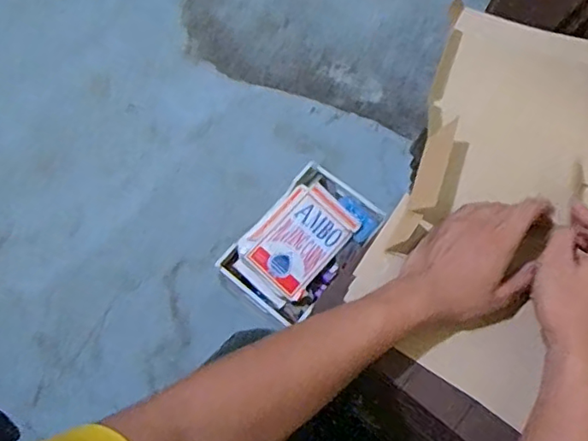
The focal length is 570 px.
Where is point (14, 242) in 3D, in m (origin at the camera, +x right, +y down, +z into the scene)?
(-0.622, 0.048, 1.238)

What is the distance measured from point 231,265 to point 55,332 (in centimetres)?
40.6

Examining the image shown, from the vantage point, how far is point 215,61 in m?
1.37

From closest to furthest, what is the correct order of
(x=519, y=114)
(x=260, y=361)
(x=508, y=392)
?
(x=260, y=361) < (x=508, y=392) < (x=519, y=114)

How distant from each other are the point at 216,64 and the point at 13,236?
61.7cm

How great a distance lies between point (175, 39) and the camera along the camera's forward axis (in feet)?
4.62

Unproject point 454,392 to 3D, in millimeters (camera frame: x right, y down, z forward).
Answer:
(144, 155, 525)

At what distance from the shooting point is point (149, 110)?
1333mm

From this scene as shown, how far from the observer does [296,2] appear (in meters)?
1.47

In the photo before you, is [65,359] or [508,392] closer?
[508,392]

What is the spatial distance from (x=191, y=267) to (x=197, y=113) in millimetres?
375

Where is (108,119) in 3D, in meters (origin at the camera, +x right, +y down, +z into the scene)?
(-0.445, -0.243, 1.347)

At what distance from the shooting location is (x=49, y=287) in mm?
1203

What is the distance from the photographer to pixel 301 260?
1.08 meters

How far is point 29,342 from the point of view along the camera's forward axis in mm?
1154

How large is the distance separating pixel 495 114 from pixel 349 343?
326mm

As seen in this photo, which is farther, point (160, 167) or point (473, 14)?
point (160, 167)

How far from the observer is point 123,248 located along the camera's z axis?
1222 mm

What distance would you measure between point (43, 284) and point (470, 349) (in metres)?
0.97

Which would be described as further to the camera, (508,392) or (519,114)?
(519,114)

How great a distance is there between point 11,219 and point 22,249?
7.8cm

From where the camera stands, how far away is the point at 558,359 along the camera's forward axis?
0.47m

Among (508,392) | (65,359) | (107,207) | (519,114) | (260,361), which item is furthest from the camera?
(107,207)
